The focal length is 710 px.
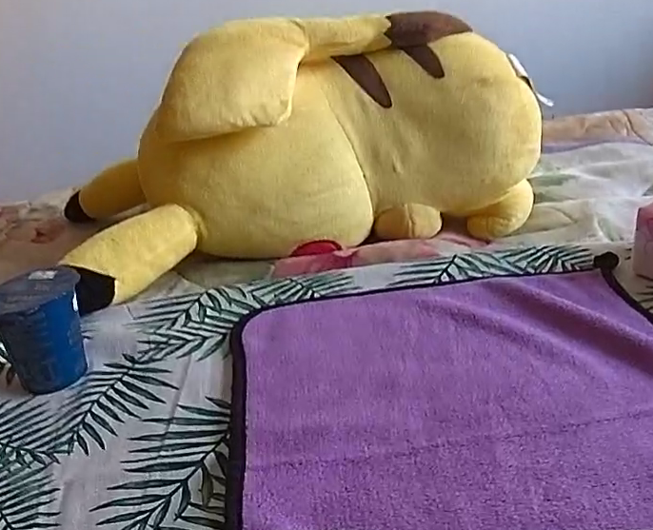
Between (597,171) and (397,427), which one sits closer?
(397,427)

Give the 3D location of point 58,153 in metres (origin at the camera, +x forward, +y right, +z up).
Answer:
(1.652, -0.655, 0.294)

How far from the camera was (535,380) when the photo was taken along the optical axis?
1.282ft

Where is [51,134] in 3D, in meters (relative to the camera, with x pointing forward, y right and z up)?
(1.629, -0.666, 0.339)

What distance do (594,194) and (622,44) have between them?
3.657 ft

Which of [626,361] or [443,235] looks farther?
[443,235]

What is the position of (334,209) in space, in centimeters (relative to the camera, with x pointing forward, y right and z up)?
(63.8, 0.7, 5.0)

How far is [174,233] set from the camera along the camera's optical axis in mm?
601

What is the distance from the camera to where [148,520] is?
320 mm

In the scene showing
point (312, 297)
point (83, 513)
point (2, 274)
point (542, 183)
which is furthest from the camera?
point (542, 183)

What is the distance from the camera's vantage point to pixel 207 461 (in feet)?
1.179

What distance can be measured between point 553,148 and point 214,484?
71.4cm

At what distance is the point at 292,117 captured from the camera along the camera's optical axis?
24.53 inches

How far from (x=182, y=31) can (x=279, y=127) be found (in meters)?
1.086

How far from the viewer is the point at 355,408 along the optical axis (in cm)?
38.4

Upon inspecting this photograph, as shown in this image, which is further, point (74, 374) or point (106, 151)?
point (106, 151)

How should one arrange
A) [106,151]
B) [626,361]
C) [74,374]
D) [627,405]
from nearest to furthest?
[627,405]
[626,361]
[74,374]
[106,151]

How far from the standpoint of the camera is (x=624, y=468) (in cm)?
31.3

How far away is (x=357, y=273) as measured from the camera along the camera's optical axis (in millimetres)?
560

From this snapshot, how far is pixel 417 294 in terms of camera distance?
1.670ft

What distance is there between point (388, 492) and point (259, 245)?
346 millimetres

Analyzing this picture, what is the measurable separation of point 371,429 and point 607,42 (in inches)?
63.08

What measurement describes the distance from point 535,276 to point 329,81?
0.268 metres
